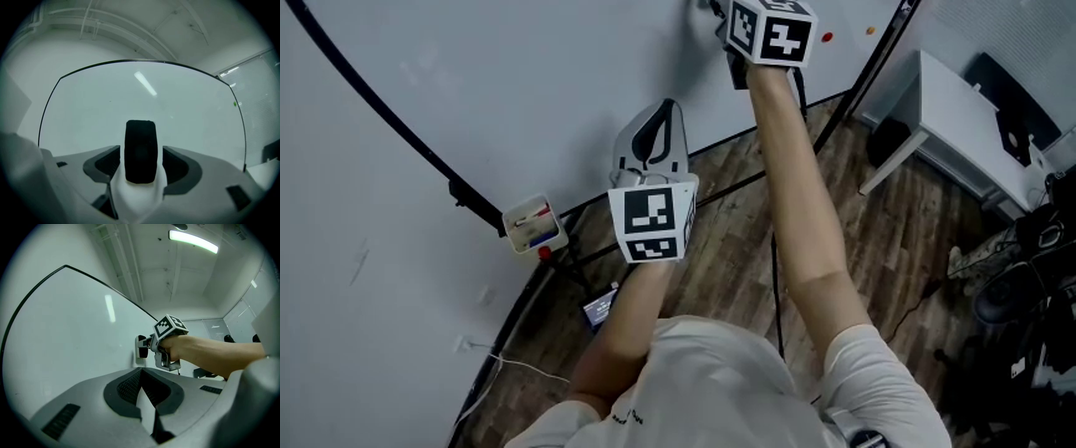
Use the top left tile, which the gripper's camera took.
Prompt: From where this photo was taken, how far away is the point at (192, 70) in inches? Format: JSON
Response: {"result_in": 9.1}

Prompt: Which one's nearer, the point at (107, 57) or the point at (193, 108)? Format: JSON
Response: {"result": "point at (193, 108)"}

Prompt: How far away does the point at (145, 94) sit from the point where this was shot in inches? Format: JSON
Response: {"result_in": 6.8}

